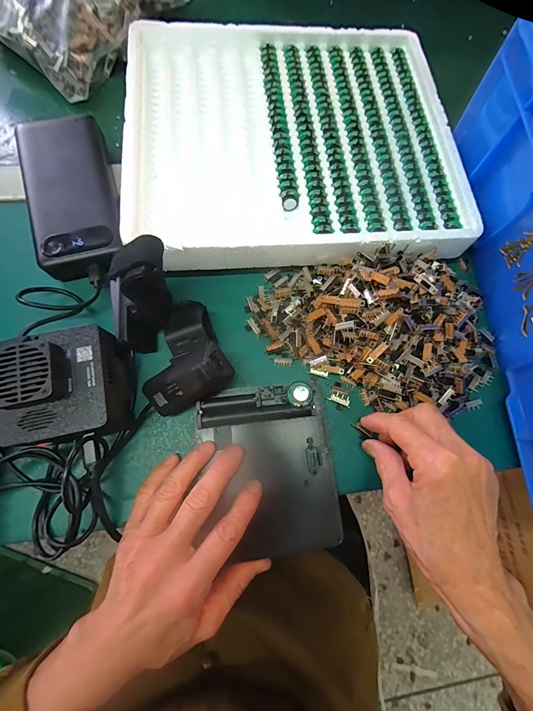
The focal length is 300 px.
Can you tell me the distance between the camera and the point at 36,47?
32.3 cm

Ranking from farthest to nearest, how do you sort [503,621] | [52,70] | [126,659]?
[52,70]
[126,659]
[503,621]

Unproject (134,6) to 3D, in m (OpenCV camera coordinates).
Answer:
(-0.140, -0.371, 0.339)

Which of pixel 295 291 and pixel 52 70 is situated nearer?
pixel 295 291

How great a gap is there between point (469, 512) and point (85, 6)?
21.79 inches

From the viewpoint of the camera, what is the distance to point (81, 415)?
20.8cm

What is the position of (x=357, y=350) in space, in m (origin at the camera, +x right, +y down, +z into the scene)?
(0.077, -0.004, 0.251)

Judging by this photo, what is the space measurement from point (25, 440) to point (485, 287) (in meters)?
0.407

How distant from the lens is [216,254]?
0.854 ft

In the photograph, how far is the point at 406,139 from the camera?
0.314 m

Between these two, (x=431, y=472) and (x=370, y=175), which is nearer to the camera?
(x=431, y=472)

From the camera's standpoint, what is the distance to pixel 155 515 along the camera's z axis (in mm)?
209

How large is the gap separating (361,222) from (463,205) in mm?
103

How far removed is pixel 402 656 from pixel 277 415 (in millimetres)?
1086

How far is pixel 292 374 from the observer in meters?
0.270

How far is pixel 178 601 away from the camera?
184 millimetres

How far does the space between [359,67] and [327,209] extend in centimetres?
20.5

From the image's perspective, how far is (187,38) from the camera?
34.6 cm

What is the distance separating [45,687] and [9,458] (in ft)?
0.514

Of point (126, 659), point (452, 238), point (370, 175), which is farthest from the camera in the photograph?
point (370, 175)

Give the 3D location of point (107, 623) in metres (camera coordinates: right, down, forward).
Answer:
(-0.109, 0.184, 0.207)

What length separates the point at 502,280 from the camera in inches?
10.87

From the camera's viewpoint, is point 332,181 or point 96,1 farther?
point 96,1
